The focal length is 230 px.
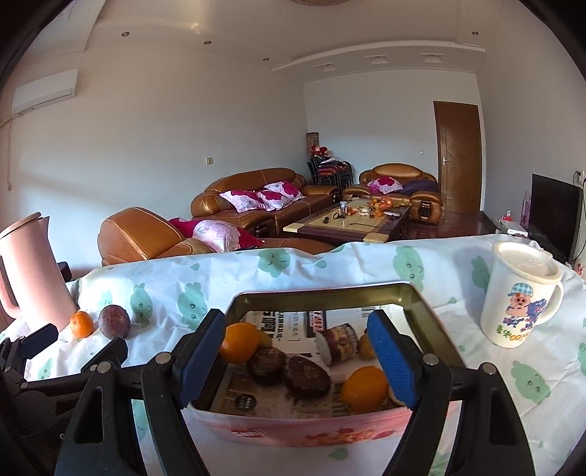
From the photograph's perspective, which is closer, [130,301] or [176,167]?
[130,301]

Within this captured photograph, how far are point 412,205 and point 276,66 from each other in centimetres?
331.8

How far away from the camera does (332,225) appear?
5.499ft

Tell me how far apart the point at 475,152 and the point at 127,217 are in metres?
4.83

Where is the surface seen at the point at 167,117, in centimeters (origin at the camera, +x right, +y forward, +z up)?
(-145.5, 204.8, 143.0)

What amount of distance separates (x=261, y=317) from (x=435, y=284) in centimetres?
22.3

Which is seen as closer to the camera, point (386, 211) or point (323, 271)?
point (323, 271)

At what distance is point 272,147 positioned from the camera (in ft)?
11.77

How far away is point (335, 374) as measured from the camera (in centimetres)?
17.3

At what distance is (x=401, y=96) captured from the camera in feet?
10.59

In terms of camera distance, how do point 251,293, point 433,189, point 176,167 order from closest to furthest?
point 251,293, point 176,167, point 433,189

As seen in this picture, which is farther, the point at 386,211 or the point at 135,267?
the point at 386,211

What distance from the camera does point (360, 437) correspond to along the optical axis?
102 mm

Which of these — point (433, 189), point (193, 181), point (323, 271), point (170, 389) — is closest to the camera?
point (170, 389)

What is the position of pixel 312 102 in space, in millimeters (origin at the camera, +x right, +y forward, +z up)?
(399, 4135, 2883)

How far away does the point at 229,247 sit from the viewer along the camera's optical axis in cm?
130.5

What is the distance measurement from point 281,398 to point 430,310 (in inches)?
6.05

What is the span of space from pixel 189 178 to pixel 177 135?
562 millimetres

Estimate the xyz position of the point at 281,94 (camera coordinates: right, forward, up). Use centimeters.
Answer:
(-22.5, 361.2, 270.5)

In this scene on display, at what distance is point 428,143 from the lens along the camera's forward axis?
329.1 cm

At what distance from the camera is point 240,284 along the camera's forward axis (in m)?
0.27

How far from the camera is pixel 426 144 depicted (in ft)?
10.87

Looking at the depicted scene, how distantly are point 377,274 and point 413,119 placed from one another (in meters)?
4.30
